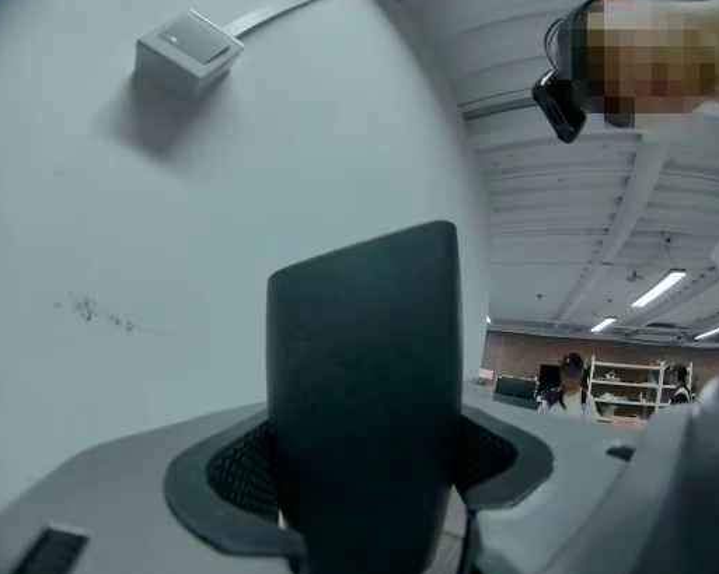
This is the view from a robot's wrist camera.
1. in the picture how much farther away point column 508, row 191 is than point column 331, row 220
53.7 inches
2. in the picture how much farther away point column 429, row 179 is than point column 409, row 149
4.0 inches
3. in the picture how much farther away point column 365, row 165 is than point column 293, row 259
4.1 inches
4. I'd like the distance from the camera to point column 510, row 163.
55.1 inches
